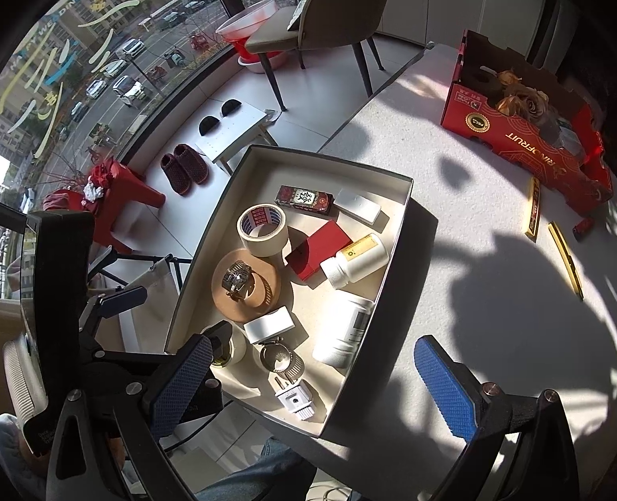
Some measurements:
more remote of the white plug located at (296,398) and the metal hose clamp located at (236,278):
the metal hose clamp
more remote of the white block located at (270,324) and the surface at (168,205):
the surface at (168,205)
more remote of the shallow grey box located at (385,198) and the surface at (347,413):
the shallow grey box located at (385,198)
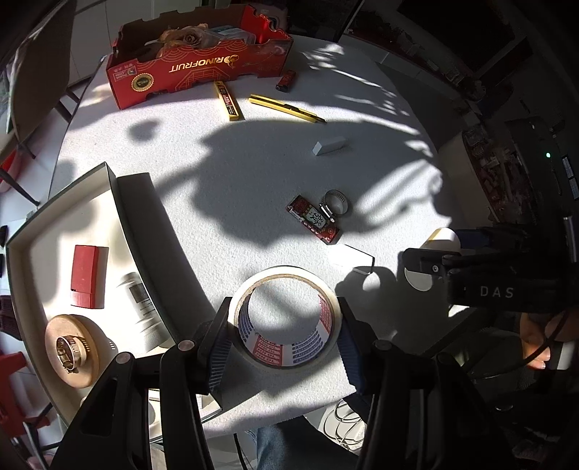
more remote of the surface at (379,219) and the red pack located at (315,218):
the surface at (379,219)
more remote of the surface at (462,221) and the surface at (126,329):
the surface at (462,221)
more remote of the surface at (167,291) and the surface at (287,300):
the surface at (287,300)
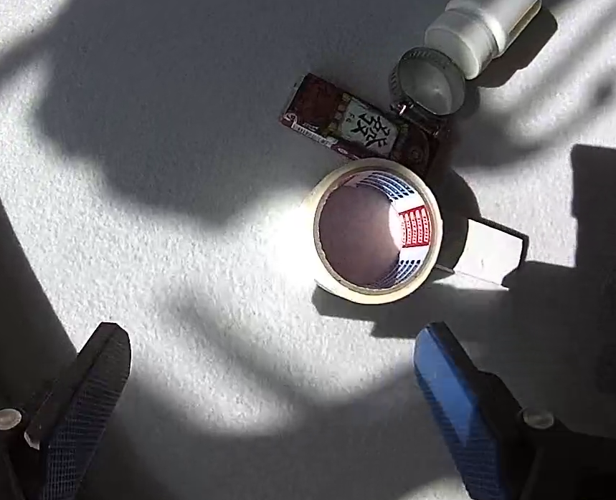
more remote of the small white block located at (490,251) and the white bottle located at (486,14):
the small white block
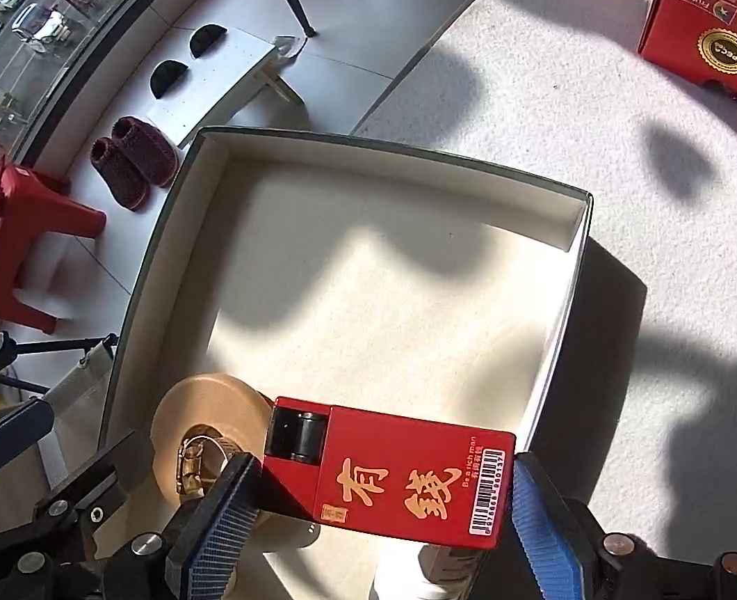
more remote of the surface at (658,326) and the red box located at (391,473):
the surface at (658,326)
